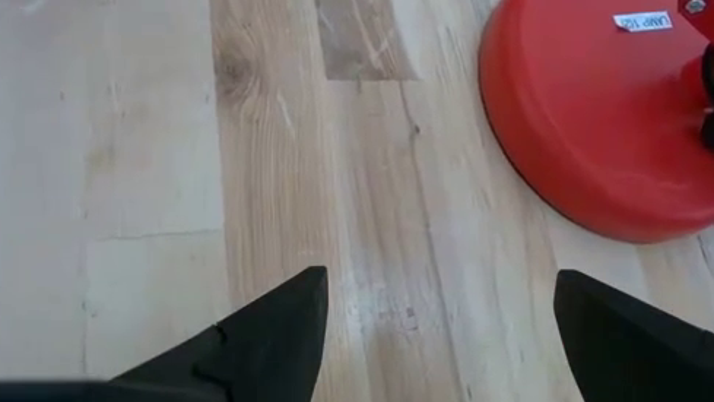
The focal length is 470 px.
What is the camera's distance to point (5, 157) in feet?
0.548

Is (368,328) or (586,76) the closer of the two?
(368,328)

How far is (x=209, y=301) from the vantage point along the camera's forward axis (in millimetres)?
165

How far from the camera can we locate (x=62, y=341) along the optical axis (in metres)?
0.153

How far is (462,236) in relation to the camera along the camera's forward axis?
0.190 meters

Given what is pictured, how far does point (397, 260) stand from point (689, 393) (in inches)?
4.92

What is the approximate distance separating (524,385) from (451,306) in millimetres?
41

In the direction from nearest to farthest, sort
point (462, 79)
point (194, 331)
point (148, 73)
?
point (194, 331) → point (148, 73) → point (462, 79)

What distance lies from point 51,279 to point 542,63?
0.195 meters

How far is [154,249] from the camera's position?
0.546ft

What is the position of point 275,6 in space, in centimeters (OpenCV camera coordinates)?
(-3.4, -8.2, 20.6)

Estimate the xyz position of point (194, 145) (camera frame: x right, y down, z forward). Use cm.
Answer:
(-5.9, -2.0, 18.0)

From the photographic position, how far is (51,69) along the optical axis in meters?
0.179

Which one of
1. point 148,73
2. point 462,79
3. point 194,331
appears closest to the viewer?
point 194,331

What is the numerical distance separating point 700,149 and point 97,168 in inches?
9.45

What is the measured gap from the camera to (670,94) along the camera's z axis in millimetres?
199

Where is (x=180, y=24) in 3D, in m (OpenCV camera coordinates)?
(-0.069, -0.070, 0.195)

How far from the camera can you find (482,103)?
0.211m

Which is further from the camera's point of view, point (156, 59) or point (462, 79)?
point (462, 79)

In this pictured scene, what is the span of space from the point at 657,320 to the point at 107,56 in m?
0.194

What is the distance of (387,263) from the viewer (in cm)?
18.0

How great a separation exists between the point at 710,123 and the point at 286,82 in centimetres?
17.9

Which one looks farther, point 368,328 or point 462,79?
point 462,79
